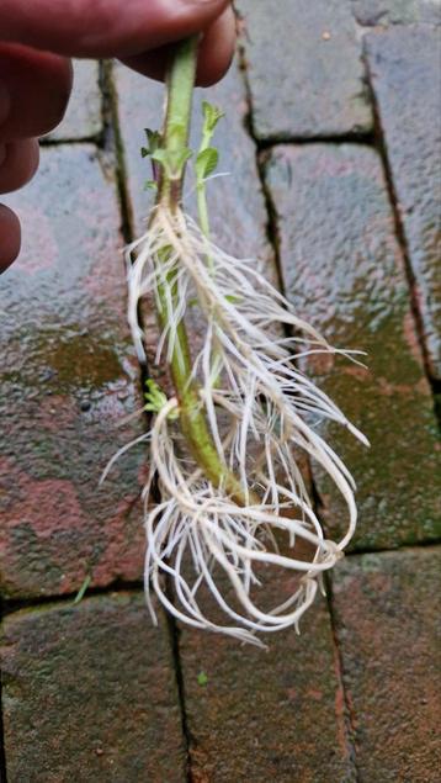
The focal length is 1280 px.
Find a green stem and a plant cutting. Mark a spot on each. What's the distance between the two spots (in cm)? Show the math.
Green stem: at (181, 344), depth: about 27.0 cm
Plant cutting: at (227, 407), depth: about 27.9 cm
Offset across the image: about 1.6 cm
Depth offset = 27.9 - 27.0 = 0.9 cm
Straight-line distance = sqrt(offset across the image^2 + depth offset^2) = sqrt(1.6^2 + 0.9^2) = 1.8 cm
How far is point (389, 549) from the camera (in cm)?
36.6
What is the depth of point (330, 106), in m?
0.414
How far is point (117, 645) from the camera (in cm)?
35.2
